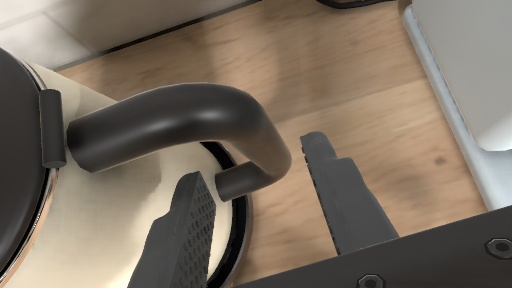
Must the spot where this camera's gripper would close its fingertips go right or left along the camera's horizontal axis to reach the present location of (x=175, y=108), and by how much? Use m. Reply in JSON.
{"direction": "left", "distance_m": 0.030}

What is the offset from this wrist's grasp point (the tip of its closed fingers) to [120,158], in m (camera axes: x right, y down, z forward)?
(-0.053, -0.007, -0.016)

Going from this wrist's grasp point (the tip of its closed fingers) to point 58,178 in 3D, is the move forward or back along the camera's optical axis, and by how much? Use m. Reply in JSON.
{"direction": "back", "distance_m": 0.025}

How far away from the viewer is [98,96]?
18.4 centimetres

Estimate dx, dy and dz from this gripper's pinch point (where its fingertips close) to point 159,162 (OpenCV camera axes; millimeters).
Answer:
(-54, -2, 43)

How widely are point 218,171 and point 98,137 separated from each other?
0.520ft

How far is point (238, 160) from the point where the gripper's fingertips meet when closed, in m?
0.183

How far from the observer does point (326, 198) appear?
10.4 centimetres

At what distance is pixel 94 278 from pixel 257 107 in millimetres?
105

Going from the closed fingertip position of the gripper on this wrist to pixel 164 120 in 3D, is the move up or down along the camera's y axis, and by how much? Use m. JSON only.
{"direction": "up", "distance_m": 0.021}

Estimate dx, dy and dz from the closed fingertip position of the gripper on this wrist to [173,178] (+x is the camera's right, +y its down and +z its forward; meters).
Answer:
(-0.048, 0.008, 0.053)

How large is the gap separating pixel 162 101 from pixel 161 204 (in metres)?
0.080

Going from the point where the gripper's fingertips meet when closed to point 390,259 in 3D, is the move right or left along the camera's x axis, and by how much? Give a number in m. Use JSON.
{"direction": "right", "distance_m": 0.023}

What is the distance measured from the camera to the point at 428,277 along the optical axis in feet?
0.180

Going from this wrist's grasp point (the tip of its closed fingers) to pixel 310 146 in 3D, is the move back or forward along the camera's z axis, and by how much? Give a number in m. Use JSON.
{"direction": "back", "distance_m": 0.019}

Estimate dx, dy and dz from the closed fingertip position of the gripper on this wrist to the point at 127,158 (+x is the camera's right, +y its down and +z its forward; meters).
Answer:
(-0.051, -0.007, -0.015)

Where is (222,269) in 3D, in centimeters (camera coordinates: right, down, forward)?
(-2.8, 10.5, 29.7)

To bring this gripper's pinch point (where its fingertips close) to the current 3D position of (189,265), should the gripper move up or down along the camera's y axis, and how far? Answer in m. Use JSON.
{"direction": "down", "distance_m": 0.025}

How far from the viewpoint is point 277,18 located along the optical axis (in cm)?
37.2

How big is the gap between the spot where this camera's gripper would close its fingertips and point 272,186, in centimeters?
17.2
